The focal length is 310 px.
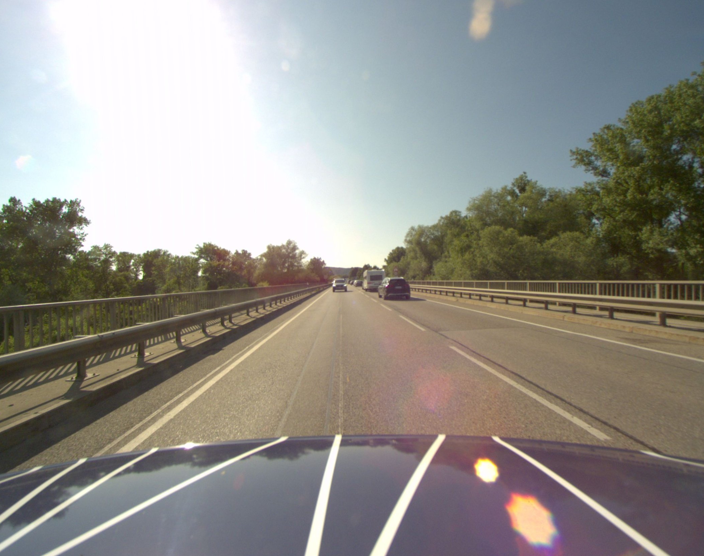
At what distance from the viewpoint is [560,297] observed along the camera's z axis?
1229 centimetres

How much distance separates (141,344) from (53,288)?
94679mm

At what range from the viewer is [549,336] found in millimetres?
8378

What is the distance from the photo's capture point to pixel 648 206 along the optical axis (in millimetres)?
43478

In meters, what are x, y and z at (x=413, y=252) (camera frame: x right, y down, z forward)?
(13.46, -5.42, 67.11)

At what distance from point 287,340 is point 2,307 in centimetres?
6440

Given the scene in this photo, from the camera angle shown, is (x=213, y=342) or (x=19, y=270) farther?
(x=19, y=270)

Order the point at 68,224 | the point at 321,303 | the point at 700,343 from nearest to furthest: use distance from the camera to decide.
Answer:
1. the point at 700,343
2. the point at 321,303
3. the point at 68,224

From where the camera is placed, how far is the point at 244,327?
1022 cm

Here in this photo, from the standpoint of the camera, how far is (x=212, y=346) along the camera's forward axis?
292 inches

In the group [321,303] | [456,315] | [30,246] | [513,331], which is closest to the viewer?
[513,331]

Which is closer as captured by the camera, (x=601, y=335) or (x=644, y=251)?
(x=601, y=335)

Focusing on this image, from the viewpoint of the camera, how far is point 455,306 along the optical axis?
17315 millimetres

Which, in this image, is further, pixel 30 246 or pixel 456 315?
pixel 30 246

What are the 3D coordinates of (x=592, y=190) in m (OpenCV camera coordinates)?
(39.29, -14.27, 52.01)

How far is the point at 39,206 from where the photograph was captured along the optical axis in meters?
67.9

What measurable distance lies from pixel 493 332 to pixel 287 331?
6.38 m

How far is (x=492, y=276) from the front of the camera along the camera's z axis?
23834mm

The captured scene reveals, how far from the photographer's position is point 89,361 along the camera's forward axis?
409 centimetres

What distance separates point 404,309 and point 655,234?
4671 centimetres

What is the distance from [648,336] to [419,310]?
376 inches

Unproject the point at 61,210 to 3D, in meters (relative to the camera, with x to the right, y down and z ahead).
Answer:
(-68.09, -15.80, 69.05)

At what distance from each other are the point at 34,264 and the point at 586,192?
11232cm
